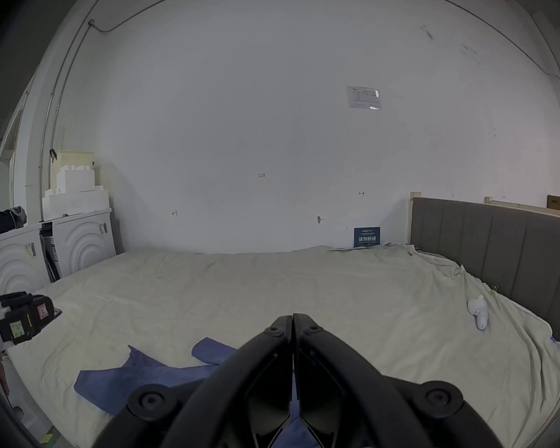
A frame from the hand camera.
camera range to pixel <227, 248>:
1.30 m
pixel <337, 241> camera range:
1.23 m
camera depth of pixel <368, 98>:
1.06 m
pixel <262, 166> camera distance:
1.20 m
